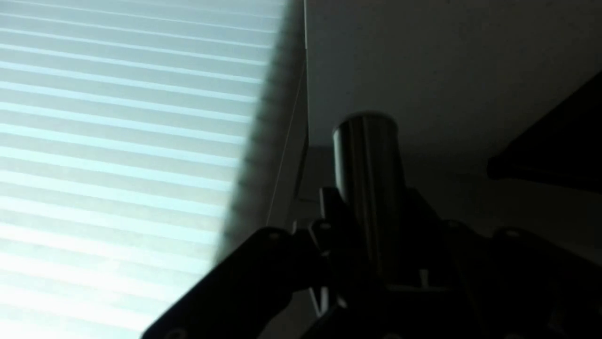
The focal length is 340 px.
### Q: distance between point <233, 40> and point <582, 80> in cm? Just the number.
71.0

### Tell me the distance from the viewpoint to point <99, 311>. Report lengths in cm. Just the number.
61.5

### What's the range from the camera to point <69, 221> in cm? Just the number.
67.7

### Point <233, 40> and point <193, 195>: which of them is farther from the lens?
point <233, 40>

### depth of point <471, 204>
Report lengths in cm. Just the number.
60.9

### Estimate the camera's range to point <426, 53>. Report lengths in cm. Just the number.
38.0

